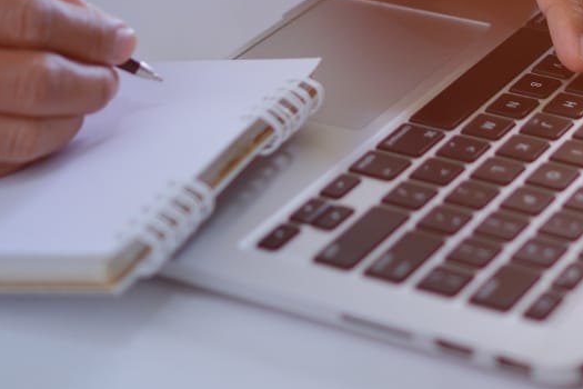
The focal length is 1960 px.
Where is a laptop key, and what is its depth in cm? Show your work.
Pixel: (482, 79)
Opposite edges: (421, 125), (546, 32)
Size in pixels = sqrt((546 - 421)^2 + (125 - 32)^2) = 156 px
Real size ≈ 5.7 cm
Distance from the camera = focal length * real size / size in pixels = 1960 * 5.7 / 156 = 71.6 cm
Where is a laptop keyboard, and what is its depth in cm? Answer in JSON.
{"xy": [538, 158], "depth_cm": 66.5}
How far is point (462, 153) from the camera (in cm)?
66.9
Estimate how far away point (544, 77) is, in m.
0.72
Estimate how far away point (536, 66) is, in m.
0.74
